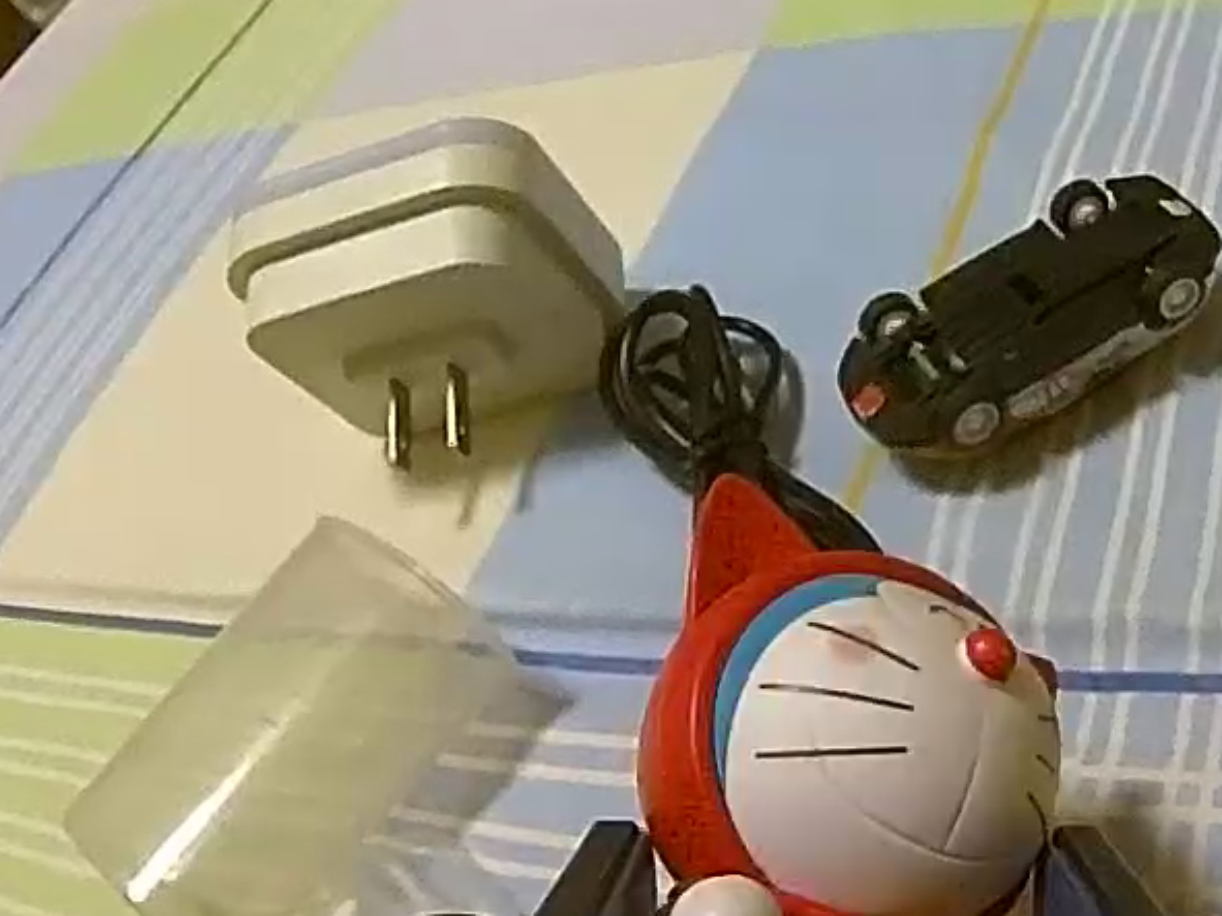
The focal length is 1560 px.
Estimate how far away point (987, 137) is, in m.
0.315
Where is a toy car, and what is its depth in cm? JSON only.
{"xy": [1014, 333], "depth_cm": 24.7}
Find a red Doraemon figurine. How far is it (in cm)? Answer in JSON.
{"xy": [852, 753], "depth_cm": 13.0}
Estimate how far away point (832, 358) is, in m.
0.284
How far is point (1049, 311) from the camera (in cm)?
24.7
